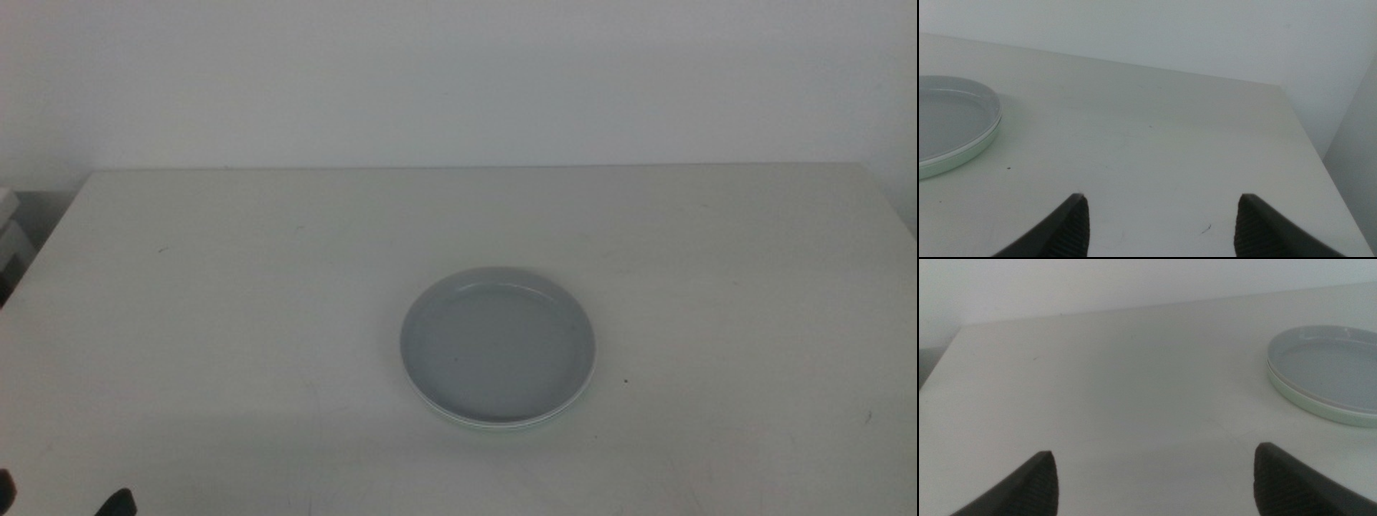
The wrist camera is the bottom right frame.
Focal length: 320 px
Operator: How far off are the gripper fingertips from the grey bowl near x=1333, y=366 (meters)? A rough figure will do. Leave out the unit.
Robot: 0.41
